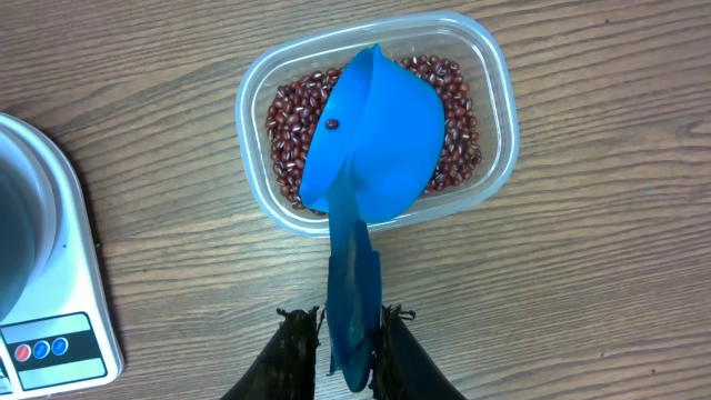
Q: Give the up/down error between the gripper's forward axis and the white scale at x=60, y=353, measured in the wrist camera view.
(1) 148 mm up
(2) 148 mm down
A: (2)
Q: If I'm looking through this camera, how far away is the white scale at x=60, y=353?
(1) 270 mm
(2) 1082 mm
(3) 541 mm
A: (1)
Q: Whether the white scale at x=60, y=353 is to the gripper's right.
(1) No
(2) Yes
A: (1)
